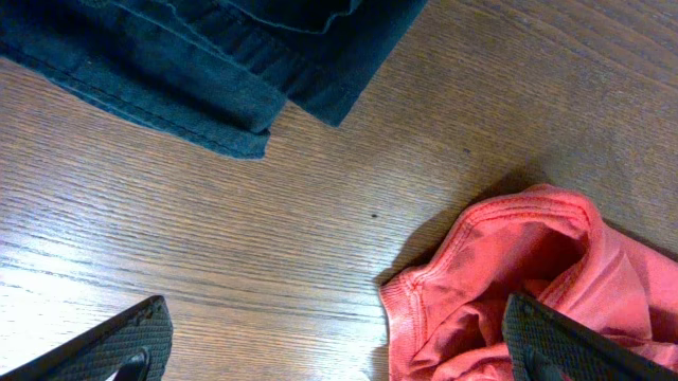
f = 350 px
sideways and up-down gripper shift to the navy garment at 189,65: Left by 4.3 cm, up by 6.1 cm
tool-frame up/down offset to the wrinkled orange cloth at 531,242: Down by 2.8 cm
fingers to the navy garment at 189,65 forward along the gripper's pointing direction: 3.5 cm
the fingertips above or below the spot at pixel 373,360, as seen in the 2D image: Above
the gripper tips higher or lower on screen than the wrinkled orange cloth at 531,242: Lower
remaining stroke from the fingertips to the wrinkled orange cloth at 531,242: 7.5 cm
